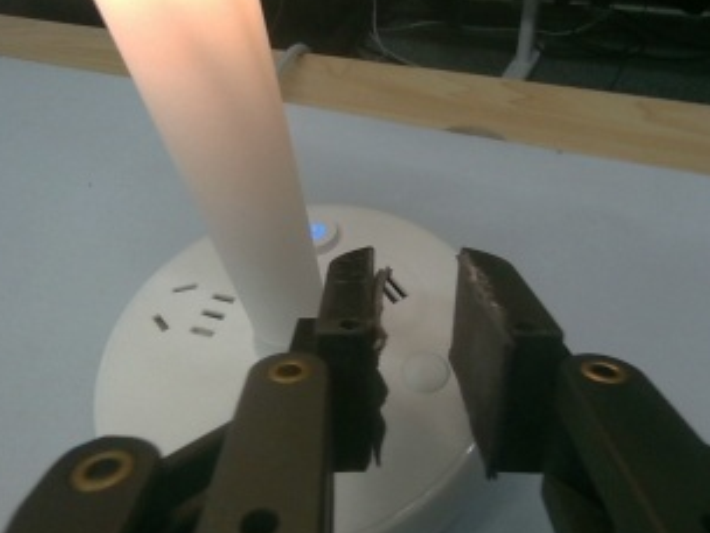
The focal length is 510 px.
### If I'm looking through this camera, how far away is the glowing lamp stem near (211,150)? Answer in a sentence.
The depth is 0.088 m.

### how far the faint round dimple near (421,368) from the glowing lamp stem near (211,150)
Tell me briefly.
Around 0.079 m, point to point.

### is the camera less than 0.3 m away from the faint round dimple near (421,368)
yes

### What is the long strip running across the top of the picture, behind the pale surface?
A light wooden edge

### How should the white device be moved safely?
Hold its base and keep it upright

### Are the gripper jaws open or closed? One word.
Open

